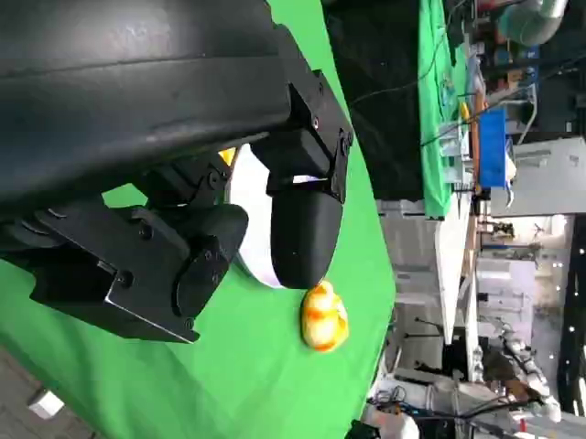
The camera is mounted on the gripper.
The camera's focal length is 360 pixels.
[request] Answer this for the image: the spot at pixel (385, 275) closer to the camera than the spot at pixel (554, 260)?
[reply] yes
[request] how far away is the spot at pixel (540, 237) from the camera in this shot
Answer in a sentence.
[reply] It's roughly 384.2 cm from the lens.
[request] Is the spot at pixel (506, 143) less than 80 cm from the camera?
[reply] no
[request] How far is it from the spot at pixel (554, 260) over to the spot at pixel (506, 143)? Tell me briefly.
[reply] ~343.0 cm
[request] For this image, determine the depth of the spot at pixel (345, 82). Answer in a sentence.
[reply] It's 103.8 cm away.
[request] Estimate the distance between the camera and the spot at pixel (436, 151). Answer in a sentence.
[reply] It's about 106.7 cm away.
